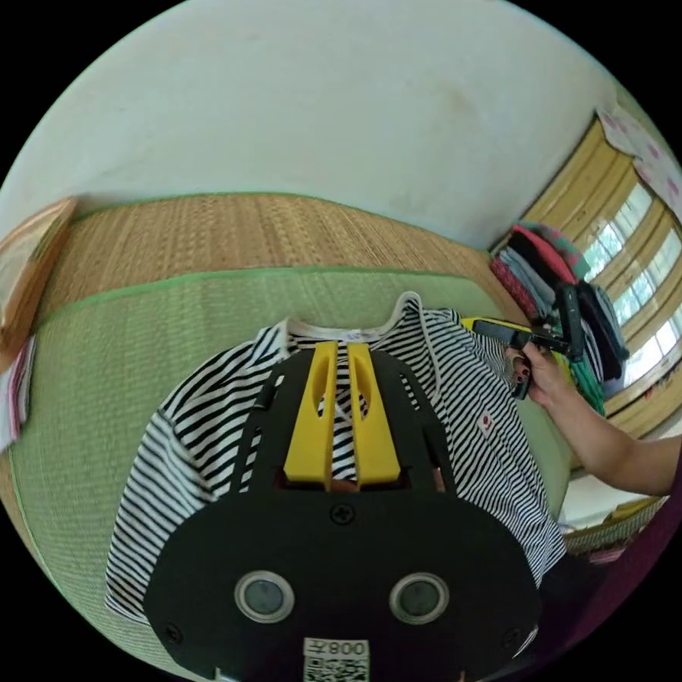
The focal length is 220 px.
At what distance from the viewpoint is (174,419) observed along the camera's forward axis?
0.584 ft

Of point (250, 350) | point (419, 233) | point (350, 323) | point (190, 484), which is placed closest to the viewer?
point (190, 484)

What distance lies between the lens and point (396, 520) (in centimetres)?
4.3

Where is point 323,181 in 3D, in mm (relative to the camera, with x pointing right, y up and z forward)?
(-56, 503, 580)

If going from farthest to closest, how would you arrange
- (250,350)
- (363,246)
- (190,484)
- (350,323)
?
(363,246), (350,323), (250,350), (190,484)

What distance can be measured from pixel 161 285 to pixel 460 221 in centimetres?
132.3

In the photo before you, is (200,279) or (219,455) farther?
(200,279)

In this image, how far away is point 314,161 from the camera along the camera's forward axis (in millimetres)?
512

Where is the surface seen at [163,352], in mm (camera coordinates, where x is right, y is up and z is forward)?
(-230, -11, 224)

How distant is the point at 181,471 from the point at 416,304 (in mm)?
488

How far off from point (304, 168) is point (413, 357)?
0.606 m

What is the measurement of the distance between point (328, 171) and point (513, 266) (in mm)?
1098

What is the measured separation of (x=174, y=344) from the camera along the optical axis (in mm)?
236

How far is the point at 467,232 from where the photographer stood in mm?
1091

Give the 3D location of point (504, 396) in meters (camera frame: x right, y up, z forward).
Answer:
(0.405, -0.132, 0.431)

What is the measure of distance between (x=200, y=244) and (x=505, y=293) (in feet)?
4.375

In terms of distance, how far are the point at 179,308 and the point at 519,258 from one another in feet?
4.828

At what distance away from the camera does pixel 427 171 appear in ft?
2.238

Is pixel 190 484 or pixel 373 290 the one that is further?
pixel 373 290

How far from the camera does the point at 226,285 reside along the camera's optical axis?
0.317 m

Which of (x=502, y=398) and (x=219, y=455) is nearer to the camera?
(x=219, y=455)

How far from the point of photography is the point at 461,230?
105.2cm

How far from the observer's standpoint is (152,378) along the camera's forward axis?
203mm
